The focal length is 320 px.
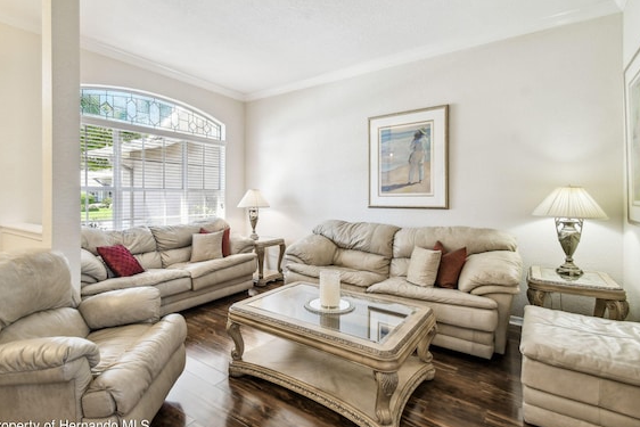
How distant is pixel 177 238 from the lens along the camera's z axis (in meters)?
3.93

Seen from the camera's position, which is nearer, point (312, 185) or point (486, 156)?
point (486, 156)

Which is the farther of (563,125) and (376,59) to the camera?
(376,59)

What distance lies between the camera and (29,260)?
1721mm

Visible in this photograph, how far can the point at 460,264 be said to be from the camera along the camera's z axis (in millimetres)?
2948

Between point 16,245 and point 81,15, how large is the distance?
2.21 meters

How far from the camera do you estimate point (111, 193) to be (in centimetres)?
380

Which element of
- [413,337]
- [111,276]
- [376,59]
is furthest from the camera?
[376,59]

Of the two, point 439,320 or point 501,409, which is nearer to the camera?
point 501,409

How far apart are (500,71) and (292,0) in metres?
2.21

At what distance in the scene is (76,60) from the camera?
2.24 metres

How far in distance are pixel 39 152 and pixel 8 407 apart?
288 cm

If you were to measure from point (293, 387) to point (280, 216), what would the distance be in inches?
125

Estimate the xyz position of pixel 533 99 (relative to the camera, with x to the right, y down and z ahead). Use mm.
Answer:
(2073, -1116, 3158)

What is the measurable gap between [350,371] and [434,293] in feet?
3.33

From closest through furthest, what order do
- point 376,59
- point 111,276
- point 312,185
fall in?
point 111,276, point 376,59, point 312,185

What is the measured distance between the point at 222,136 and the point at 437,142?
327 centimetres

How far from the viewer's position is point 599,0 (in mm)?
2764

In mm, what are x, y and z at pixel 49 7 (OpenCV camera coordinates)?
(-1891, -1441, 2091)

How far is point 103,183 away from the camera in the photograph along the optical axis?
12.2 feet

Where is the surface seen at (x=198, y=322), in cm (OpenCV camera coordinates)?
(-122, 109, 315)

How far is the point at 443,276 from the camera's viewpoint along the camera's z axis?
2947 millimetres

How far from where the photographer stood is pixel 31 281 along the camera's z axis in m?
1.68
